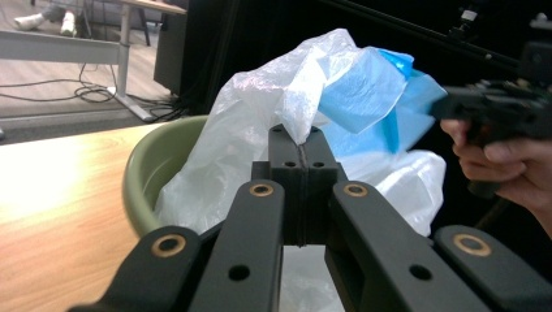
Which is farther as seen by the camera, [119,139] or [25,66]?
[25,66]

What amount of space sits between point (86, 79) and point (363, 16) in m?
2.016

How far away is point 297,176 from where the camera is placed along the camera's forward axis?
0.088 meters

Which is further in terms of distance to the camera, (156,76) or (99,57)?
(156,76)

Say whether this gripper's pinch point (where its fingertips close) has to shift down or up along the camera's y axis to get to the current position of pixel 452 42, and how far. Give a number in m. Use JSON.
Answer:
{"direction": "up", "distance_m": 0.406}

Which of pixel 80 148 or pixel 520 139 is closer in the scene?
pixel 520 139

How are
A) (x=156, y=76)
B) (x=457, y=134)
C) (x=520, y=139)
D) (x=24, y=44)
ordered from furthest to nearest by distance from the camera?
(x=156, y=76) > (x=24, y=44) > (x=457, y=134) > (x=520, y=139)

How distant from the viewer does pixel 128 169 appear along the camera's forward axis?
16.9cm

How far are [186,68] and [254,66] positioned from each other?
1.551 feet

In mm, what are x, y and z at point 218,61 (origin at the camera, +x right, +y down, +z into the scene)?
(-338, -552, 1650)

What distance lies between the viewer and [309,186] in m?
0.088

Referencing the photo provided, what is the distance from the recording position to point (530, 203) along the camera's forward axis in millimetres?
279

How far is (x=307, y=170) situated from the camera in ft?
0.289

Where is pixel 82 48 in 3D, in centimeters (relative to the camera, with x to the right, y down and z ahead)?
(-116.4, -64.8, 168.7)

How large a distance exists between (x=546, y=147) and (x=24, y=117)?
2.005 m

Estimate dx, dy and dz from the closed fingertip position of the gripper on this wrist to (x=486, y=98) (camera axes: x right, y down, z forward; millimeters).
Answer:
(160, -41, 112)

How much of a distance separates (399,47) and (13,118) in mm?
1889

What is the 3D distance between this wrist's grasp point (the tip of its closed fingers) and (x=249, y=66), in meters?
1.691

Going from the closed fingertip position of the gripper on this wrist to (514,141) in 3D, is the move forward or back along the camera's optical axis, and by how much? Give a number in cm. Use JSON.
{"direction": "forward", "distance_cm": 12.7}

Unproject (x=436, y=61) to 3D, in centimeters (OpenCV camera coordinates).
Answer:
(61.9, -36.4, 108.0)

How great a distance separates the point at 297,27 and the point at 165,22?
3.187ft

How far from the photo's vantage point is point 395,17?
1124 mm

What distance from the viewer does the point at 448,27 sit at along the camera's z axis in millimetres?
1039

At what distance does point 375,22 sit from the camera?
46.85 inches

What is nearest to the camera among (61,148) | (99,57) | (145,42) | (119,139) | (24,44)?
(61,148)

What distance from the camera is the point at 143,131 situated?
586mm

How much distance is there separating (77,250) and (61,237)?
0.028 meters
